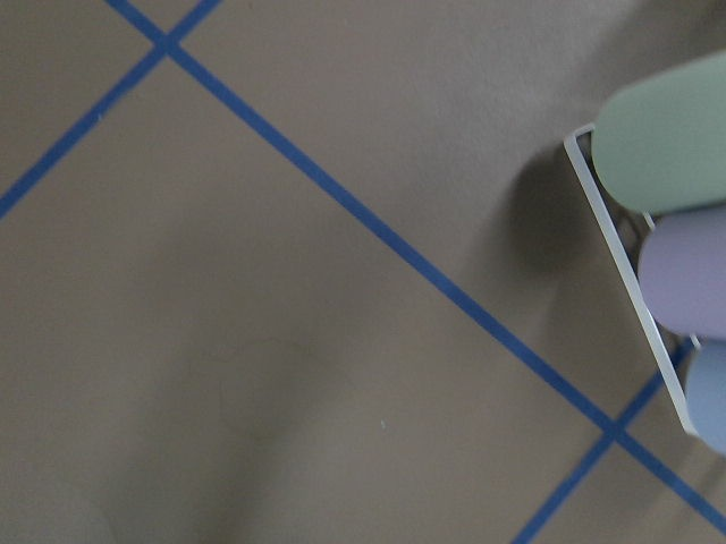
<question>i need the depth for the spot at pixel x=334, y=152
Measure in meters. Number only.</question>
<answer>0.345</answer>
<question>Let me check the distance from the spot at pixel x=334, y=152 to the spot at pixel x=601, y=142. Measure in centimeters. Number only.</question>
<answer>16.1</answer>
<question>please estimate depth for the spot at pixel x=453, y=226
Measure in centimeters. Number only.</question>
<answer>34.9</answer>
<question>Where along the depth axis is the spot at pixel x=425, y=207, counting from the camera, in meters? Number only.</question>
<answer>0.348</answer>
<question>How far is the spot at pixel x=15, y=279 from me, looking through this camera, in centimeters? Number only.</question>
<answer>32.7</answer>
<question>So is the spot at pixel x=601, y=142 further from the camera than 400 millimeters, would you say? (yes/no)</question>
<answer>No</answer>
